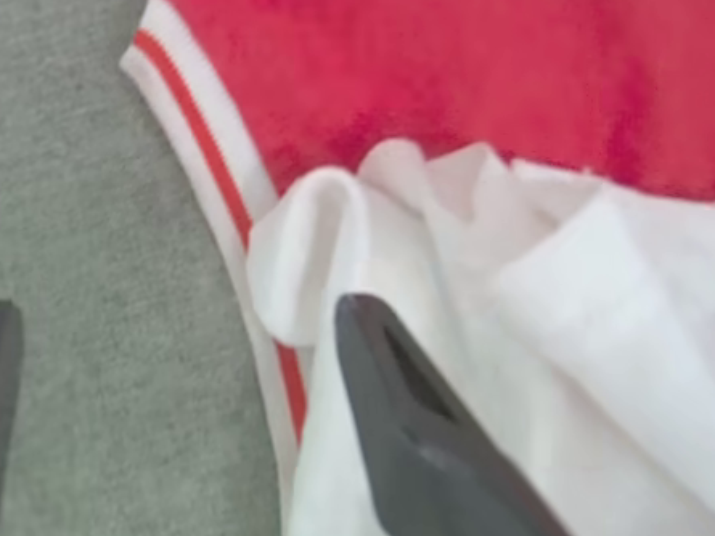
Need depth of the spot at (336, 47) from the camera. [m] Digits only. 0.165
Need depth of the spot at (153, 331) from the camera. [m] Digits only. 0.171
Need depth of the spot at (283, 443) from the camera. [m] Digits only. 0.168
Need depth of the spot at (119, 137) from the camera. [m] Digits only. 0.172
